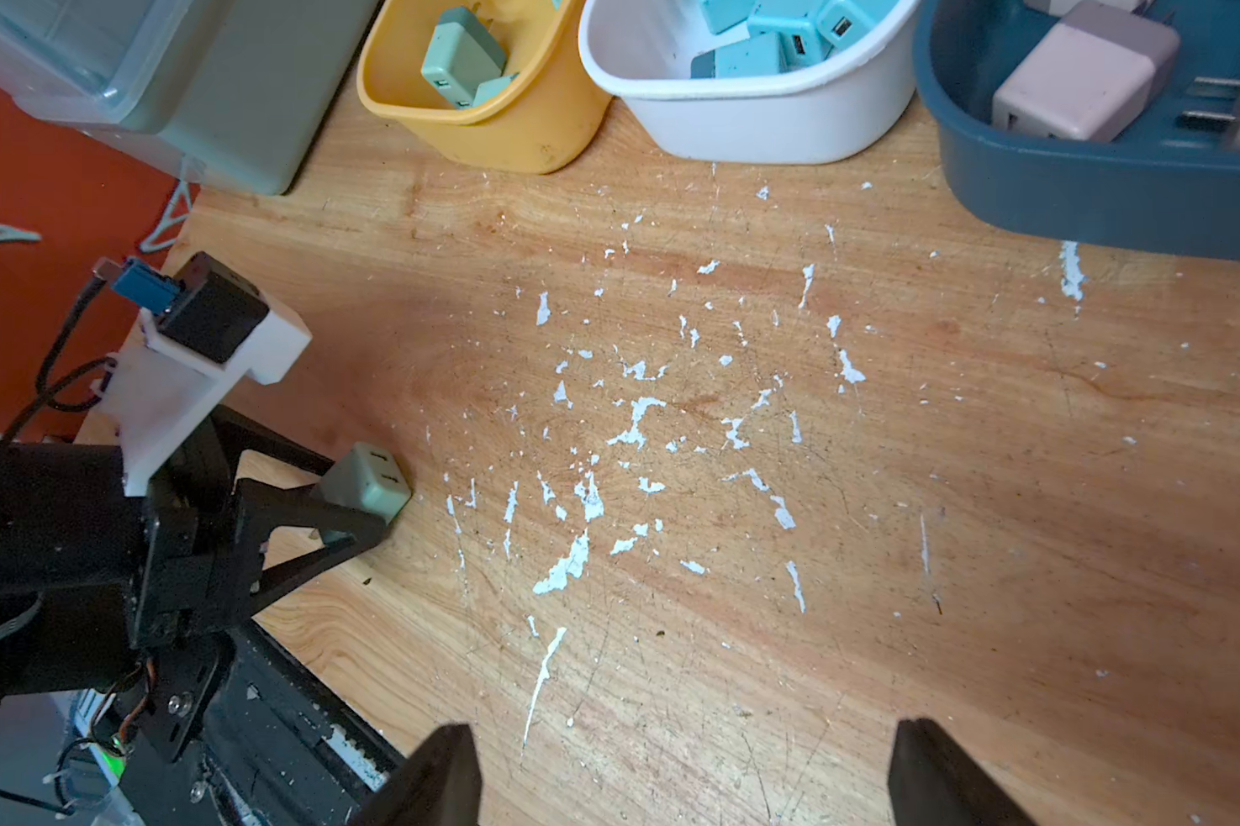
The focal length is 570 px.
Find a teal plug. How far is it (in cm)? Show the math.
Position in the image: (461, 55)
Endpoints: (432, 85), (486, 29)
Size in the image = √((486 - 432)² + (85 - 29)²) = 78 px
True size ≈ 5.0 cm
Distance from the camera = focal length × true size / size in the image = 570 × 5.0 / 78 = 36.5 cm
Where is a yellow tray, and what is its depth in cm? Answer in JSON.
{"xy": [535, 125], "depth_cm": 31.1}
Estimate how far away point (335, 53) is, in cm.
48.5
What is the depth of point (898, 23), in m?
0.205
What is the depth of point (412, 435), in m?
0.343
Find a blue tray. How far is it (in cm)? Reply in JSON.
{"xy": [1146, 192], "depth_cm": 17.0}
